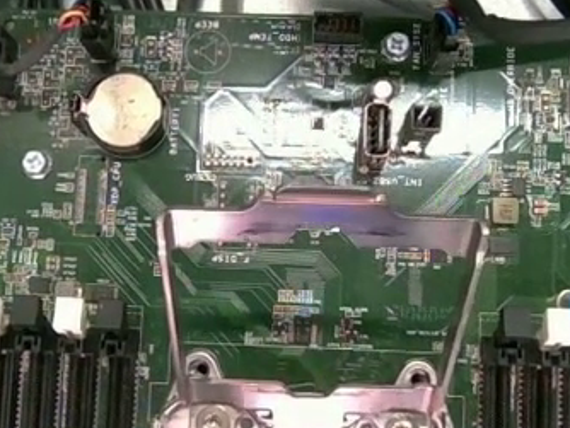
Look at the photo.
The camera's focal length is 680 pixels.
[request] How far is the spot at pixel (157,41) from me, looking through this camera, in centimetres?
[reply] about 18.7 cm
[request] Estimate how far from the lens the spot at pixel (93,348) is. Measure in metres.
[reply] about 0.166 m
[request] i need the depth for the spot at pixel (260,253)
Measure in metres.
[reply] about 0.176 m
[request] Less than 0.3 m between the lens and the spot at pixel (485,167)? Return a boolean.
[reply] true
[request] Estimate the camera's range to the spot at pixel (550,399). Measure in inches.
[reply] about 6.5 in
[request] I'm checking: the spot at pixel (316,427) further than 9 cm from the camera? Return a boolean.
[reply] true
